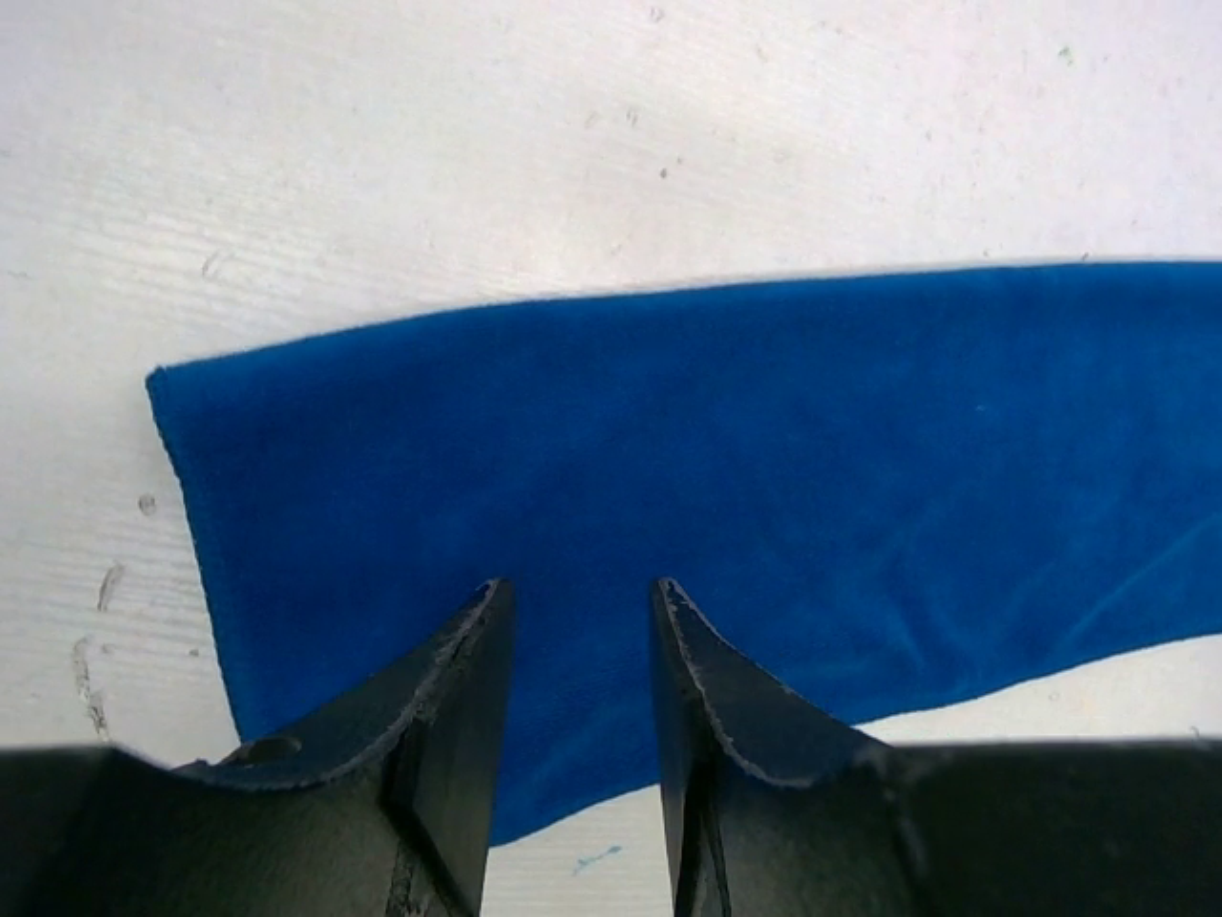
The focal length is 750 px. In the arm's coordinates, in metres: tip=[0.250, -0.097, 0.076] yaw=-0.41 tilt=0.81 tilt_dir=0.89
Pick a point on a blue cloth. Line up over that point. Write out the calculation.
Blue cloth: pixel (930, 488)
Where the gripper would land: (530, 537)
Gap right in the image: about 0.131 m
Gap up in the image: about 0.011 m
Image right, in the arm's axes = (cos(yaw), sin(yaw)) = (cos(-0.41), sin(-0.41)) = (0.917, -0.399)
Image up, in the arm's axes = (-sin(yaw), cos(yaw)) = (0.399, 0.917)
Move = gap right * image right + gap up * image up = 0.131 * (0.917, -0.399) + 0.011 * (0.399, 0.917) = (0.125, -0.042) m
Target = tip + move = (0.250, -0.097) + (0.125, -0.042) = (0.375, -0.139) m
Length of the move = sqrt(0.125^2 + (-0.042)^2) = 0.132 m
Lined up before moving (within 0.02 m)? 0.132 >= 0.02, so no
